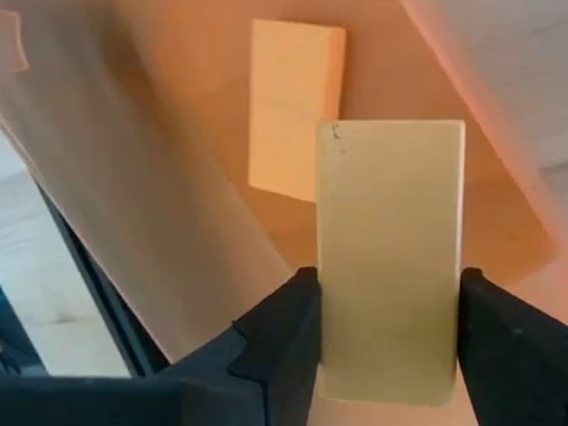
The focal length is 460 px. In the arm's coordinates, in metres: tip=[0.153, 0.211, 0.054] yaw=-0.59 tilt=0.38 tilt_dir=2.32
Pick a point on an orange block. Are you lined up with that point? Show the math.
Orange block: at (389, 258)
Spot straight below the gripper: (385, 295)
Gap right in the image ≈ 0.004 m
Gap up in the image ≈ 0.015 m
Image right, in the arm's axes = (cos(yaw), sin(yaw)) = (cos(-0.59), sin(-0.59)) = (0.831, -0.556)
Image up, in the arm's axes = (-sin(yaw), cos(yaw)) = (0.556, 0.831)
Move = gap right × image right + gap up × image up = 0.004 × (0.831, -0.556) + 0.015 × (0.556, 0.831) = (0.012, 0.010) m
Target = tip + move = (0.153, 0.211) + (0.012, 0.010) = (0.165, 0.221) m
Length of the move = √(0.012² + 0.010²) = 0.016 m
Lined up (within 0.02 m)? 0.016 < 0.02, so yes
